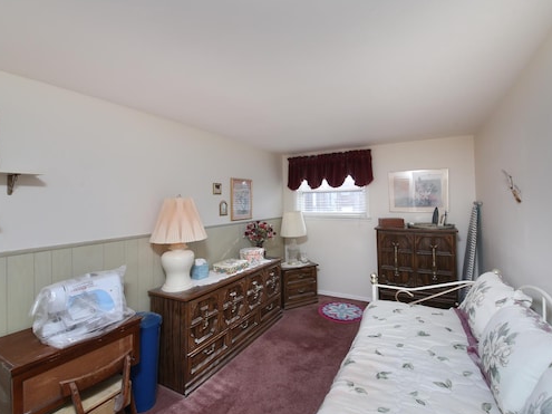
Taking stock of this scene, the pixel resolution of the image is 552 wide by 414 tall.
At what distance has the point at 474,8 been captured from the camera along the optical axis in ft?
4.00

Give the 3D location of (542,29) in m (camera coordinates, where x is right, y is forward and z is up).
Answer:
(1.34, 1.39, 0.89)

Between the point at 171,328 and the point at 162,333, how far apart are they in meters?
0.13

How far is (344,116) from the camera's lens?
2.63 metres

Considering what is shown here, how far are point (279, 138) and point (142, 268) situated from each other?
2.20 meters

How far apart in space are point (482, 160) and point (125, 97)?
3712 millimetres

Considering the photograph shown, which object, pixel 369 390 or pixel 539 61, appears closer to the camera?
pixel 369 390

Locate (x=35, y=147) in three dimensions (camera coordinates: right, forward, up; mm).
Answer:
(-1596, 1716, 385)

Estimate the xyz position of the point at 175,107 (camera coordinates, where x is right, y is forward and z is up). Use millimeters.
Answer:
(-874, 2290, 851)

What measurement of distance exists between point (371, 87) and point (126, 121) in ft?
6.58

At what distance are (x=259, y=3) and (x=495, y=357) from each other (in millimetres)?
1961

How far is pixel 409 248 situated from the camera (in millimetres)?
3341

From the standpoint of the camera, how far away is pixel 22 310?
158 centimetres

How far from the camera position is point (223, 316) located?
2453 mm

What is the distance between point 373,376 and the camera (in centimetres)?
138

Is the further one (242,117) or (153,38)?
(242,117)

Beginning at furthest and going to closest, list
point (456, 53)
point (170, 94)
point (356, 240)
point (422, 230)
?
1. point (356, 240)
2. point (422, 230)
3. point (170, 94)
4. point (456, 53)

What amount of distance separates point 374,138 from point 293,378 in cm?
296

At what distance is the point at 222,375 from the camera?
2.25 m

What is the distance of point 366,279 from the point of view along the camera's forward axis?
156 inches

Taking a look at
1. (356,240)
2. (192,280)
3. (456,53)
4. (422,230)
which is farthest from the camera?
(356,240)

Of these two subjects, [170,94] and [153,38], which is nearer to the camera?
[153,38]

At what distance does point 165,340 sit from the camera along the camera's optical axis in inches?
84.2
